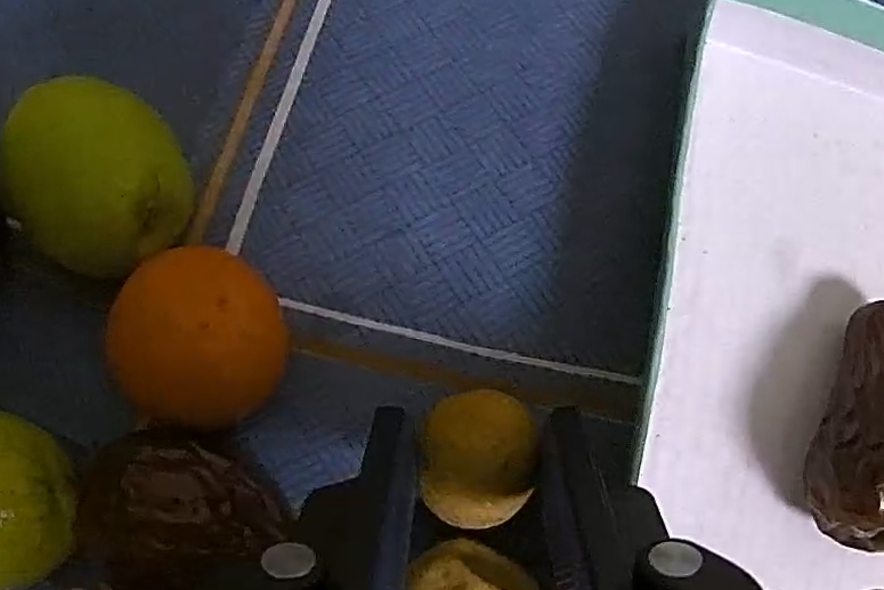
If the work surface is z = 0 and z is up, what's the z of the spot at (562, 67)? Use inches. 0.0
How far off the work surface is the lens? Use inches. 5.7
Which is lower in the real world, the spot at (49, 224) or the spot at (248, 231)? spot at (248, 231)
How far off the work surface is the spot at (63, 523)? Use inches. 0.8
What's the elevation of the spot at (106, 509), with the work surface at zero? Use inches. 1.0
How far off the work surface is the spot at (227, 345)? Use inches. 0.9
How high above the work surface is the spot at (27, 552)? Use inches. 0.9
